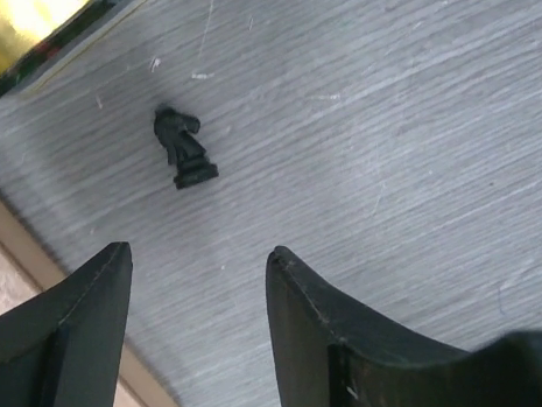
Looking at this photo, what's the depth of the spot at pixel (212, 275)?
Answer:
approx. 21.2 cm
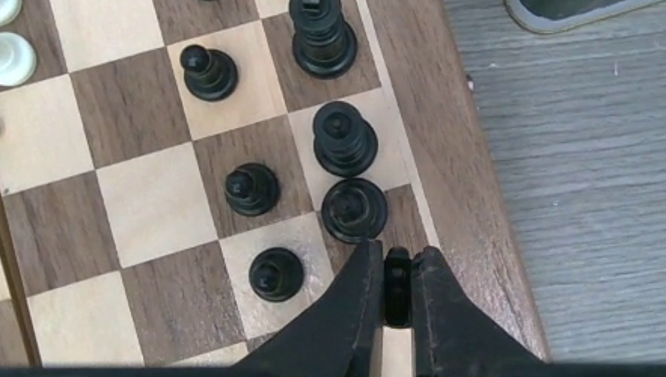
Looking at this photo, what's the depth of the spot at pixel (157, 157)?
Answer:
approx. 20.2 cm
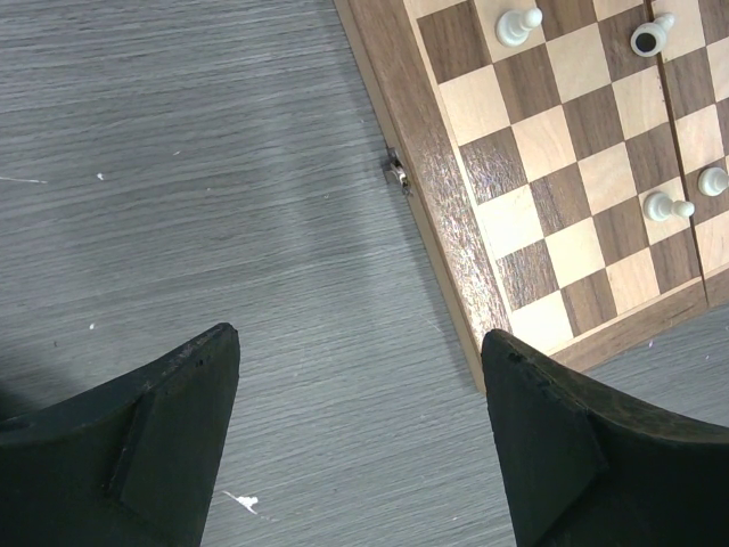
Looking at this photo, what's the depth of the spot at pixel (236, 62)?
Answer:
approx. 23.5 cm
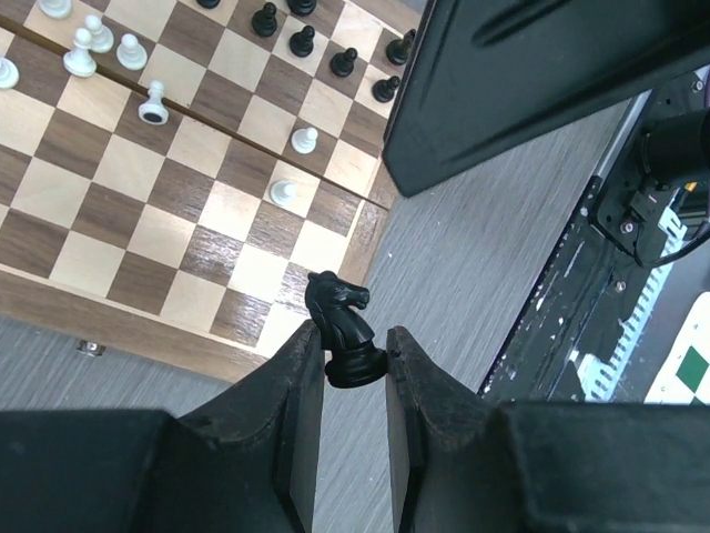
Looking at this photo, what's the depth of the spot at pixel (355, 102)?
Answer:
approx. 32.8 cm
